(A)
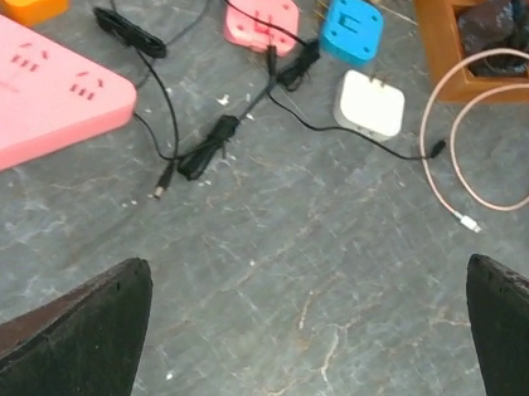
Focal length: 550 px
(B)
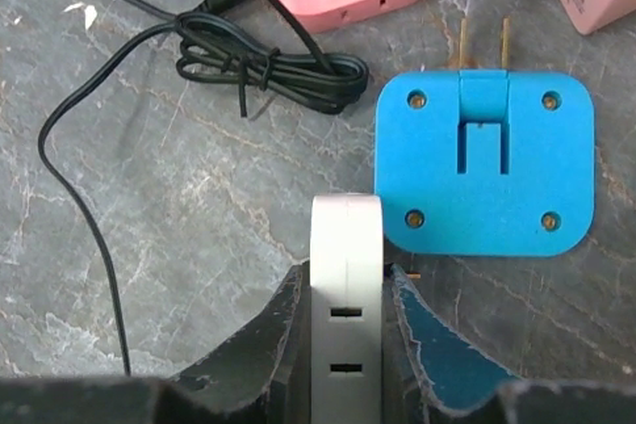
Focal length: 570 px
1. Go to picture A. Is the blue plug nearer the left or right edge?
right
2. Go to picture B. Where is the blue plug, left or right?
right
